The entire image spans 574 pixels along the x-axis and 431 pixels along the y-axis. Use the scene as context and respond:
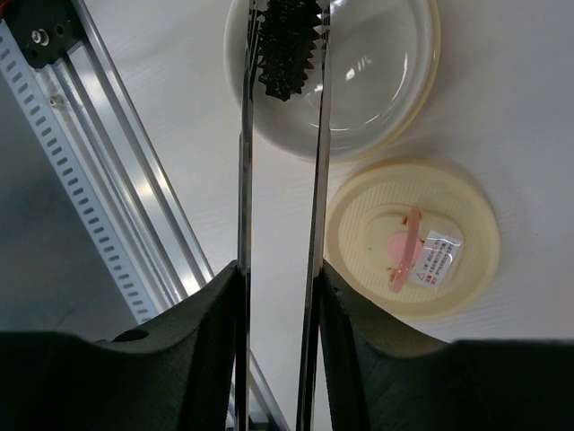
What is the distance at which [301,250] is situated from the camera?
0.935 feet

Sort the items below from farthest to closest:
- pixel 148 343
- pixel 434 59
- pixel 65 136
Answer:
pixel 65 136 → pixel 434 59 → pixel 148 343

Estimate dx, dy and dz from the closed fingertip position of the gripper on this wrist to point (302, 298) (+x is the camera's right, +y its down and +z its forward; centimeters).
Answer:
(1.7, 4.8, 15.3)

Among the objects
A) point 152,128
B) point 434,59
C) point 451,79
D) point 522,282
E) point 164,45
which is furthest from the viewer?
point 152,128

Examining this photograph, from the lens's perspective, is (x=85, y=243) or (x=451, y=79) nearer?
(x=451, y=79)

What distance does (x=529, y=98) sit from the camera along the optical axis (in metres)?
0.20

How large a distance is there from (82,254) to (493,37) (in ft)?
1.37

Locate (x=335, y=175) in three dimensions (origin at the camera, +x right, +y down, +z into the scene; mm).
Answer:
(35, -31, 253)

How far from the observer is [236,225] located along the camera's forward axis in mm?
301

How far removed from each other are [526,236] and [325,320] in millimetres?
172

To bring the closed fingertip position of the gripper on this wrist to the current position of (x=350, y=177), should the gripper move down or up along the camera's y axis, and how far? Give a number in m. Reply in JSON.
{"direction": "up", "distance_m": 0.049}

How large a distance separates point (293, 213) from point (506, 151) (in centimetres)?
14.8

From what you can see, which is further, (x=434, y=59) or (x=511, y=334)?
(x=511, y=334)

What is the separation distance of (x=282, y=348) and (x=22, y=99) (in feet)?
1.15

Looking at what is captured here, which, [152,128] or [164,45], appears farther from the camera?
[152,128]

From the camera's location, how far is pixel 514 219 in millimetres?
219

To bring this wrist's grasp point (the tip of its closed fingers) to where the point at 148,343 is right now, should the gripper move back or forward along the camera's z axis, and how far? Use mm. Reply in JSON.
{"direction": "back", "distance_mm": 83}

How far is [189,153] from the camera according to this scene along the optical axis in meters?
0.29

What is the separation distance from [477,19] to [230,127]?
0.17 m

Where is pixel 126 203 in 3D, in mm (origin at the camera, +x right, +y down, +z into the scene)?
(-155, -15, 339)

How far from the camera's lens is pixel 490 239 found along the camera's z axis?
21.4 cm

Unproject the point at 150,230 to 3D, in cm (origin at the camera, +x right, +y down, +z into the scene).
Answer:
(-13.3, 1.1, 34.1)

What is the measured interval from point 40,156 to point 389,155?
34.7cm

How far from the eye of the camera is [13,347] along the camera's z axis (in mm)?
33

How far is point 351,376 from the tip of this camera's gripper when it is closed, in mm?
80

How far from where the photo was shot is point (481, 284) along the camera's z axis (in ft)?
0.74

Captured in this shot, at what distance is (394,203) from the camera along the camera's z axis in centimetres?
23.0
